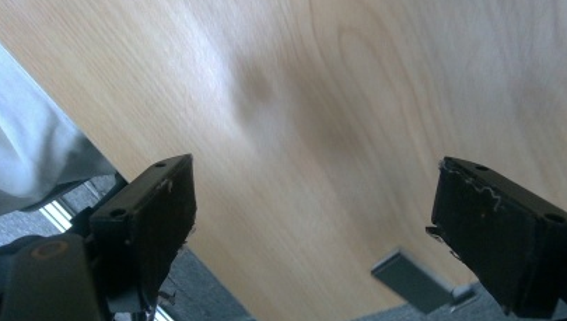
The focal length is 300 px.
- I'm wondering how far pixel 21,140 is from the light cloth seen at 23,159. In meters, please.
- Approx. 0.017 m
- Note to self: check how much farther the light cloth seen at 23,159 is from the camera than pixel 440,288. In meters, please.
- Approx. 0.045 m
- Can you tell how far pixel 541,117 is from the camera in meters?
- Approx. 0.119 m
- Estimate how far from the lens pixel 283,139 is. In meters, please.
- Approx. 0.134 m
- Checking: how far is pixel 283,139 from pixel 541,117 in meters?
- Approx. 0.103 m
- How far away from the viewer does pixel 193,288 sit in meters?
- Approx. 0.783 m
